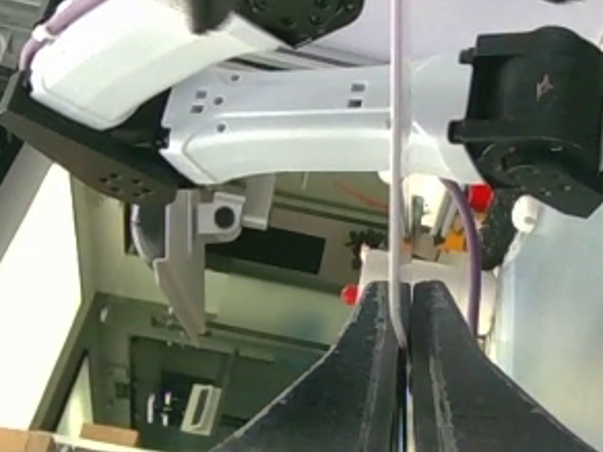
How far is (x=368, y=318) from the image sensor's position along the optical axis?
12.3 cm

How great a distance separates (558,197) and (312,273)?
4.155 metres

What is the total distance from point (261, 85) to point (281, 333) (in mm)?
4046

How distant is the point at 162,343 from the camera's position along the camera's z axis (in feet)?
14.747

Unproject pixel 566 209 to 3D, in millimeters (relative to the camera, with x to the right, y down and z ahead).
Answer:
(148, -9, 480)

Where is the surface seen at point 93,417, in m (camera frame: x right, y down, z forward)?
(-0.948, 0.896, 4.367)

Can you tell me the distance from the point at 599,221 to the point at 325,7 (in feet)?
1.375

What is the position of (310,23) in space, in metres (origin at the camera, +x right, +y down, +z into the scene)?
(0.005, -0.085, 0.372)

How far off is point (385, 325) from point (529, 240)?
84.4 centimetres

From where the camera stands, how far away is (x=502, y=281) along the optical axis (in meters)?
1.017

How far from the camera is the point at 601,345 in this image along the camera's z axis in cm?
63.3

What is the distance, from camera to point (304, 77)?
0.512 meters

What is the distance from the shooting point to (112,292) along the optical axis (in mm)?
4476

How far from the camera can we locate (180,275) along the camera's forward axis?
34.58 inches

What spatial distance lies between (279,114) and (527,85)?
0.140 meters

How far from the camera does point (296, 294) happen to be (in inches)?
181.07

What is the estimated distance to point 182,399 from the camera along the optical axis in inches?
173.48
